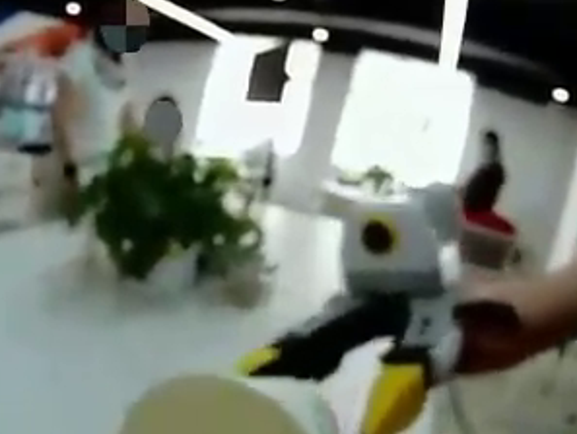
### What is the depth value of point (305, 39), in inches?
It's roughly 211.0 inches from the lens.

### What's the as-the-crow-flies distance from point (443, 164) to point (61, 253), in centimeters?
Roughly 476.7 centimeters.

